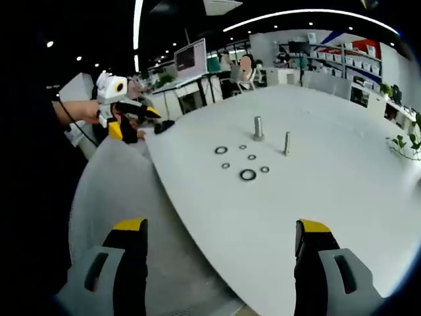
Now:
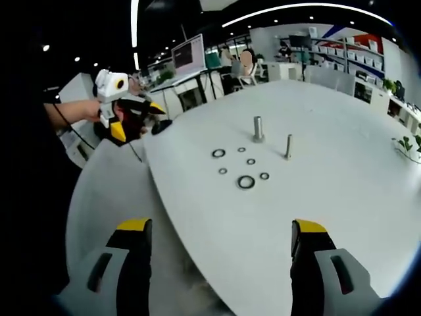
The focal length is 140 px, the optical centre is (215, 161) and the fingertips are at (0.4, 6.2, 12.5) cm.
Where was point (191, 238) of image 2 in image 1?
[198, 227]
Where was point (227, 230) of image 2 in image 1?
[231, 218]
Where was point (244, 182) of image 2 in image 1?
[246, 175]
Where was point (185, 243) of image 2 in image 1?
[191, 233]
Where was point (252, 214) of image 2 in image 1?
[254, 203]
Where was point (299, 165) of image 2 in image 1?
[297, 161]
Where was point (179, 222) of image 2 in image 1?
[184, 213]
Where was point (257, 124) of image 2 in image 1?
[257, 124]
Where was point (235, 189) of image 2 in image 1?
[238, 181]
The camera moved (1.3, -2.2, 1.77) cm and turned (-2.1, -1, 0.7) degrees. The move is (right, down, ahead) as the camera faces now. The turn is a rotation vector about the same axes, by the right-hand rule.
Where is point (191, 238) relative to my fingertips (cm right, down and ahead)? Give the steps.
Same point in image 1: (198, 227)
Lens distortion: too large to triangulate
Depth by eye ≈ 19.8 cm
Right of the camera ≈ -3.9 cm
Down from the camera ≈ 12.4 cm
From the fingertips = (right, down, depth) − fingertips = (-3.9, 12.4, 19.8) − (0.4, 6.2, 12.5) = (-4.3, 6.2, 7.3) cm
Between the fingers? no
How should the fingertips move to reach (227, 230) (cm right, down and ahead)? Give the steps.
Same point in image 1: (231, 218)
Lens distortion: too large to triangulate
Depth by eye ≈ 19.8 cm
Right of the camera ≈ 1.8 cm
Down from the camera ≈ 10.8 cm
From the fingertips = (right, down, depth) − fingertips = (1.8, 10.8, 19.8) − (0.4, 6.2, 12.5) = (1.4, 4.6, 7.3) cm
Between the fingers? no
